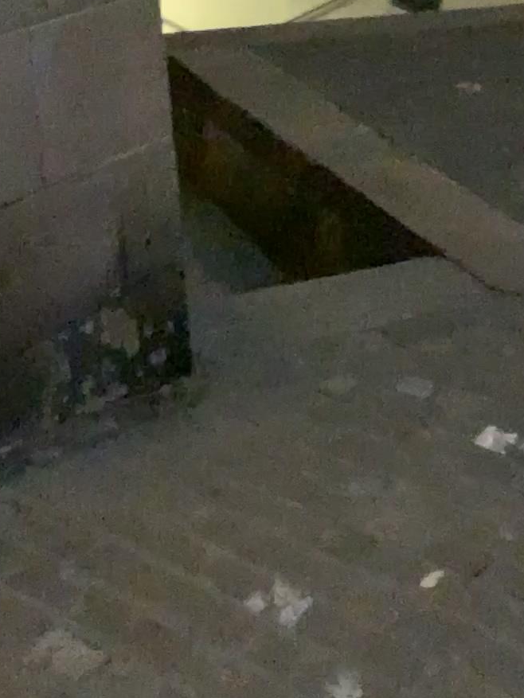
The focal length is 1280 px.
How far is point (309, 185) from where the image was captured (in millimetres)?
4551

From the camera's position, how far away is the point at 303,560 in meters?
2.23

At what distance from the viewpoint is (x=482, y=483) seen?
251cm

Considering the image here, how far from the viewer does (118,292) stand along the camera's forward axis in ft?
8.63

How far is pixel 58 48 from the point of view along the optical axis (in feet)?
7.55

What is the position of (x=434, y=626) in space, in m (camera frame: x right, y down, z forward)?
(0.28, 0.45, 2.09)

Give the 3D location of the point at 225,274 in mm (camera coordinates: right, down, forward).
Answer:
(-122, -253, 4333)

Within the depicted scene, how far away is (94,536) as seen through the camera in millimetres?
2223

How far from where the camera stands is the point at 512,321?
3.16m

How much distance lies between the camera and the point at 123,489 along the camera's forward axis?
2387mm

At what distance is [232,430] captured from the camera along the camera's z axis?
8.73 feet
